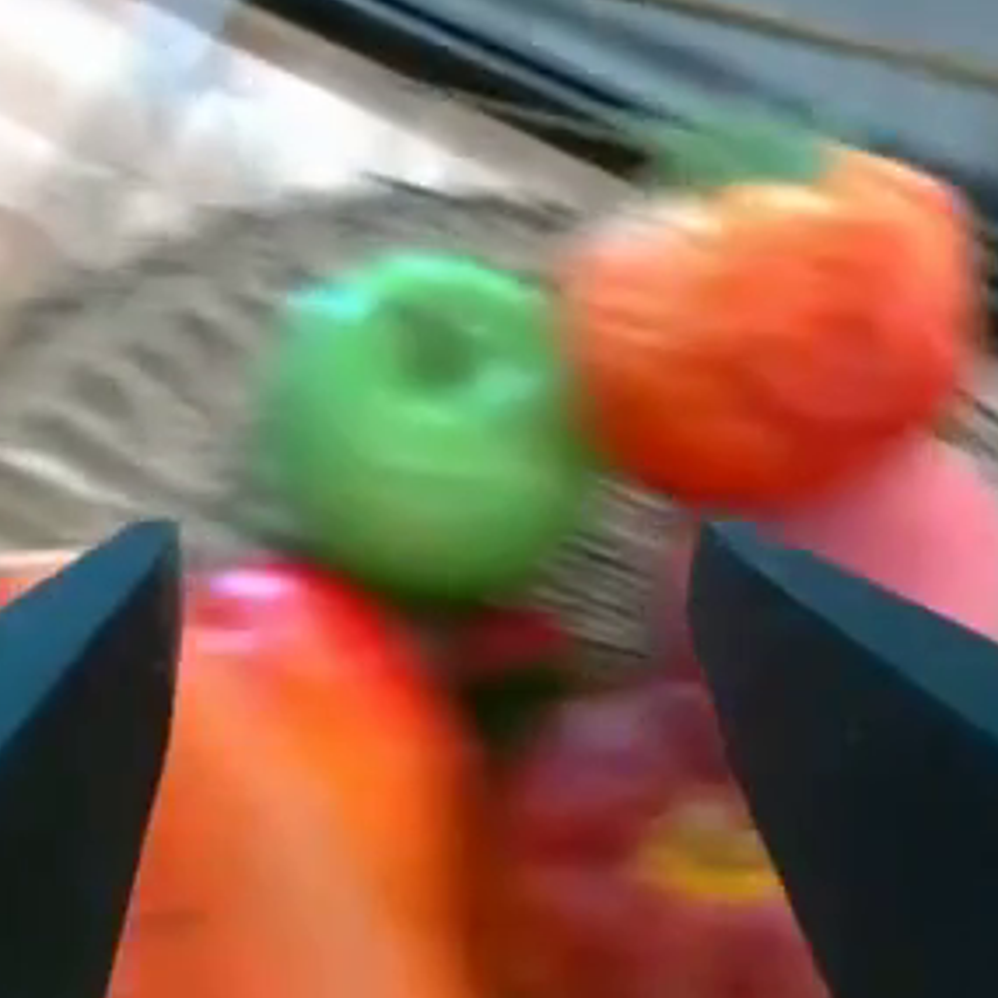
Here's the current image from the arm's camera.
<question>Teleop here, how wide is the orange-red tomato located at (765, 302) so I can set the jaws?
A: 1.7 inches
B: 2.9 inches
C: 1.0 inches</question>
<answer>B</answer>
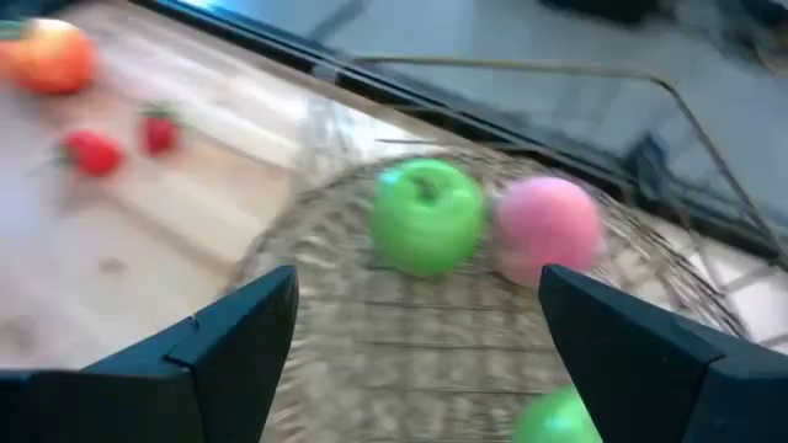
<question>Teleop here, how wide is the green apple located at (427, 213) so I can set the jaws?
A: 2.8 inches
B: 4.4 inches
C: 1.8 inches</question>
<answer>A</answer>
